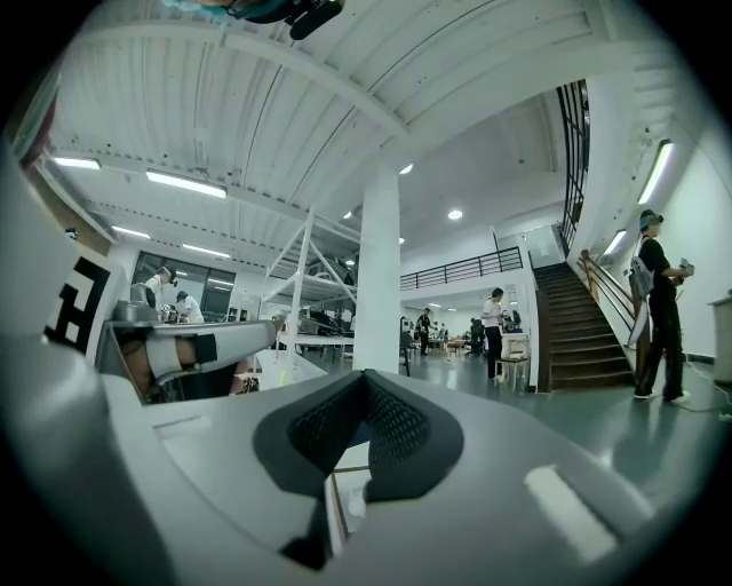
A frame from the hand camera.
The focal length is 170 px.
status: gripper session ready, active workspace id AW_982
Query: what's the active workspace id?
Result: AW_982
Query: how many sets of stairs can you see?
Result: one
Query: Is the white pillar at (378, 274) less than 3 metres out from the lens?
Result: Yes
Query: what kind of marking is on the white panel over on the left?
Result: a blocky black and white pattern
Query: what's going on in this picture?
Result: a fisheye view past a gripper with dark jaws shows a big white indoor workspace with people standing around, a staircase and a railed upper level.
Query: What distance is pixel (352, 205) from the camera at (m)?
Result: 2.07 metres
